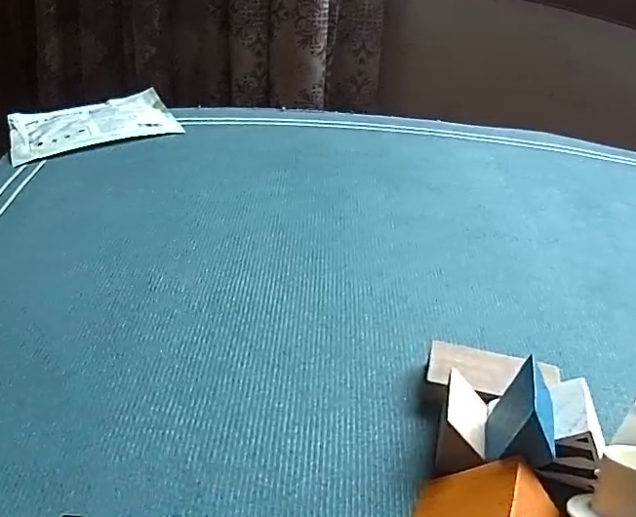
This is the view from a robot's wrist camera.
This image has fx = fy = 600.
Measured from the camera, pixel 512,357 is 25 cm away.
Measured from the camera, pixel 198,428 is 22 cm away.
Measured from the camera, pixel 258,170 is 43 cm away.
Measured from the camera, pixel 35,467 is 20 cm away.
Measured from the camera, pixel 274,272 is 32 cm away.
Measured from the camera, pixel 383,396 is 24 cm away.
